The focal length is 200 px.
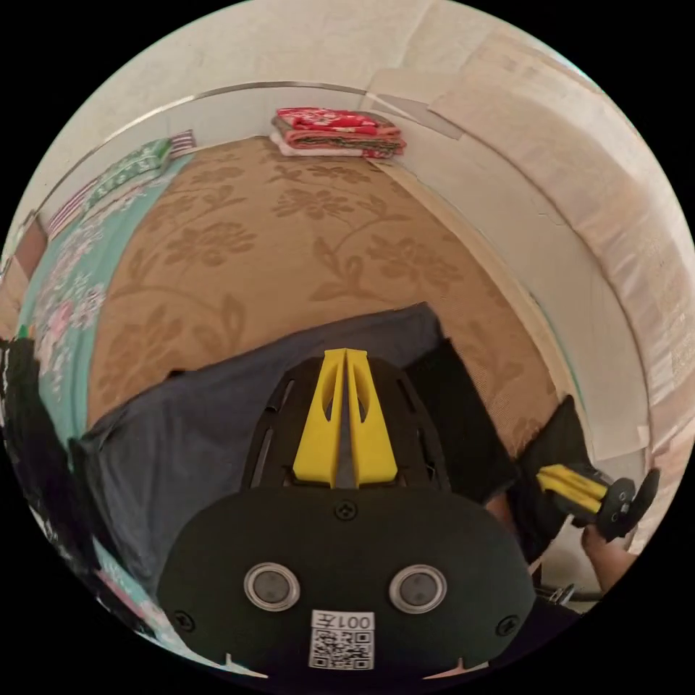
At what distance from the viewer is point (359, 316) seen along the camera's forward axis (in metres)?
0.303

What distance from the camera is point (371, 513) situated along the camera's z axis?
45mm

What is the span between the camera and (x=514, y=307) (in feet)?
1.318

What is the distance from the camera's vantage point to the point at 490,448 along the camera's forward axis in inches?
9.40

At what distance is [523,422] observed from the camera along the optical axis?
28.5cm

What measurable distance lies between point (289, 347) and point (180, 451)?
19.9 centimetres

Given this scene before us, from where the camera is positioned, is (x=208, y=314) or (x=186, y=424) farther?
(x=208, y=314)

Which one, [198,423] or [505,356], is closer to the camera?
[198,423]

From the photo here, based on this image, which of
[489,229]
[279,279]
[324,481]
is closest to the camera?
[324,481]

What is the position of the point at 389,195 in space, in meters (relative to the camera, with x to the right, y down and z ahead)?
(0.118, -0.471, 0.496)

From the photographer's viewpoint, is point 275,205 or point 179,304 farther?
point 275,205

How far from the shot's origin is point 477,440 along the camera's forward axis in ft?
0.796

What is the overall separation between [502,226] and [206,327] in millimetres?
773

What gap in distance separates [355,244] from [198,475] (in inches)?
17.68

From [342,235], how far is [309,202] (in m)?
0.150

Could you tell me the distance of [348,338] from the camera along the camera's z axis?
0.916ft

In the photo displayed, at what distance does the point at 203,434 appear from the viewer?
0.650 ft

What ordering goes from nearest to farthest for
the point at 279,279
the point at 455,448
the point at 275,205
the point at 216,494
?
1. the point at 216,494
2. the point at 455,448
3. the point at 279,279
4. the point at 275,205

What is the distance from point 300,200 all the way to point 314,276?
260 mm

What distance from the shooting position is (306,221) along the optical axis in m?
0.372

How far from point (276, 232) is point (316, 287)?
0.163 metres

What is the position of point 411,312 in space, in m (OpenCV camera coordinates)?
(0.101, -0.067, 0.321)

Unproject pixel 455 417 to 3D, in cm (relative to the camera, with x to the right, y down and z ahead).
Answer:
(14.7, 8.8, 25.3)
